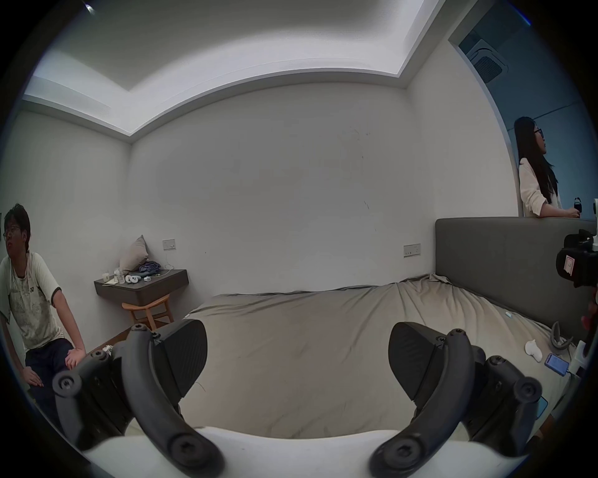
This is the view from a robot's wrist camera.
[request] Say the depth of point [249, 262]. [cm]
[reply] ~137.6 cm
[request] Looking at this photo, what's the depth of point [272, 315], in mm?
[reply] ~1021 mm
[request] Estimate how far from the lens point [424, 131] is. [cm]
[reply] ~113.8 cm
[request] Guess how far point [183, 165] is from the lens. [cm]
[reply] ~134.2 cm
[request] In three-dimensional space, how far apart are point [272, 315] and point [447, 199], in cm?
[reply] ~157.6 cm
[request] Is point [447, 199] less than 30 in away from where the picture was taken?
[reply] no
